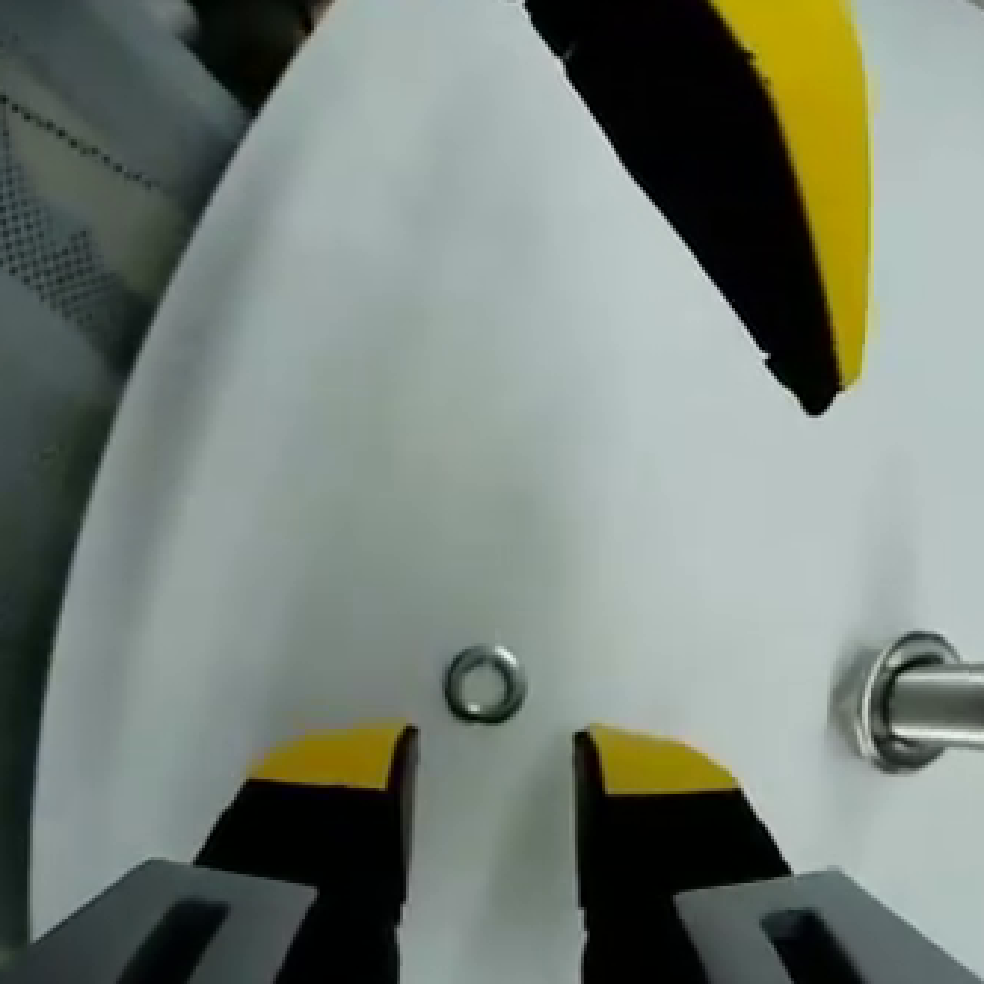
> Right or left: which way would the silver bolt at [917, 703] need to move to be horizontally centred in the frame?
left
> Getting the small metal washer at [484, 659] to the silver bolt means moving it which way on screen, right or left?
right
